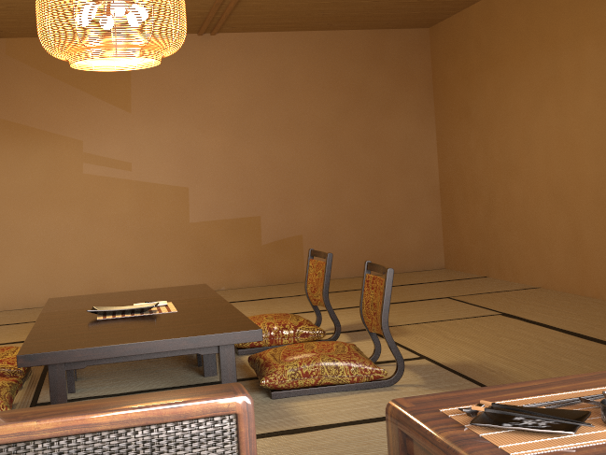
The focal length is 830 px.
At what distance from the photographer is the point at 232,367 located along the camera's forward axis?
3.61m

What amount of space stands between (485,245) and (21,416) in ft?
21.1

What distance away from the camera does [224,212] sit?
808cm

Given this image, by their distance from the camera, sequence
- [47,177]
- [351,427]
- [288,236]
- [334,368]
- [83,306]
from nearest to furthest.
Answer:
[351,427], [334,368], [83,306], [47,177], [288,236]

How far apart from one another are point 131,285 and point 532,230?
12.2 ft

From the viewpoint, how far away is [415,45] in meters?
8.49

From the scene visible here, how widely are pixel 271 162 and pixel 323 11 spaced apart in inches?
63.2

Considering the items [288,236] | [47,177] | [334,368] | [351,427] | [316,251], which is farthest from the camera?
[288,236]

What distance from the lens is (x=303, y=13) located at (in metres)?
7.37

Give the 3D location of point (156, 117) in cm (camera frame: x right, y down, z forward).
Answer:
(-141, -106, 790)

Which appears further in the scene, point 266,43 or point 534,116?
point 266,43

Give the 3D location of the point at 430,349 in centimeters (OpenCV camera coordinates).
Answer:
(71, 67, 460)

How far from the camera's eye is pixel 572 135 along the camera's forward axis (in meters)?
6.10

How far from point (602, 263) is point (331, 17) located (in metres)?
3.37

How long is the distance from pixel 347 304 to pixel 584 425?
5190 mm

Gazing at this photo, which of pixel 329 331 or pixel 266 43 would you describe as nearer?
pixel 329 331

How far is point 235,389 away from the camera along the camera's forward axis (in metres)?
1.77

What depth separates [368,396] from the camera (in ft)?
12.1

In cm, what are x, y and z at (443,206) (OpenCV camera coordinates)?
(145, -21, 853)

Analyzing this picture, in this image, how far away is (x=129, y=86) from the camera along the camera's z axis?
25.7ft

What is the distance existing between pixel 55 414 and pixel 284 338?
3.22 metres

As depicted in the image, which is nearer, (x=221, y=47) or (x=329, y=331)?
(x=329, y=331)

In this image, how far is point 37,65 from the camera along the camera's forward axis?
7.63 meters
